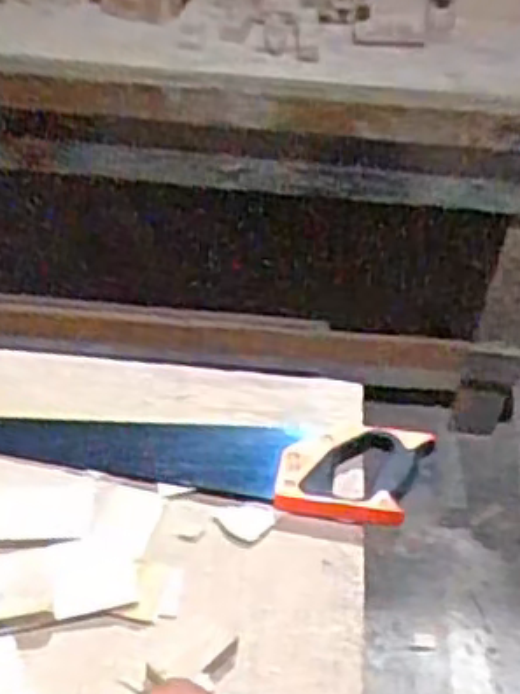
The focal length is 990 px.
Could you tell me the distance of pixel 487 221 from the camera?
66.88 inches

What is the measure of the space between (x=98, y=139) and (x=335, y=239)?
43.5 centimetres

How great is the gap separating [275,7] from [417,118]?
28.7cm

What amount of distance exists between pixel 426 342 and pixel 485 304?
0.15 m

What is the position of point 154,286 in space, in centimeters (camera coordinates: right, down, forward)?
(-20.7, -11.7, 196.2)

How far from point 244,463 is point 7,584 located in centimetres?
25.6

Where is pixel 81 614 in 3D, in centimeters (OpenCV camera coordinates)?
(-15.1, 22.6, 81.5)

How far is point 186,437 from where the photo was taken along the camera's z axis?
0.99m

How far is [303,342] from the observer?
6.623 feet

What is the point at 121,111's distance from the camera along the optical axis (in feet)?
5.25

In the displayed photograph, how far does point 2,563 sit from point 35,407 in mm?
205

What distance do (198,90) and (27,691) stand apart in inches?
41.88

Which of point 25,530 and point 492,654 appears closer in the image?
point 25,530

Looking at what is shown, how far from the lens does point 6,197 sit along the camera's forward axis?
5.835 ft

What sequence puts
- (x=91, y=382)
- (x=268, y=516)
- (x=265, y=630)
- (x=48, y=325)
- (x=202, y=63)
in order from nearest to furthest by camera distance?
(x=265, y=630), (x=268, y=516), (x=91, y=382), (x=202, y=63), (x=48, y=325)

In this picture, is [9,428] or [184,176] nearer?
[9,428]

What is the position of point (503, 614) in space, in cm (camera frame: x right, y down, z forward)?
(42.9, 47.2, 175.0)

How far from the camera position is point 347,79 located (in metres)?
1.59

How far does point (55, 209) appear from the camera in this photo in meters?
1.79

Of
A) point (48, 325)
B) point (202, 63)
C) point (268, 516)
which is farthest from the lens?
point (48, 325)

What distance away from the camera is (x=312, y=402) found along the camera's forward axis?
1039 millimetres

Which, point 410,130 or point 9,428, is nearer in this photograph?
point 9,428

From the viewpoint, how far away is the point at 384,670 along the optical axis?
5.373 feet
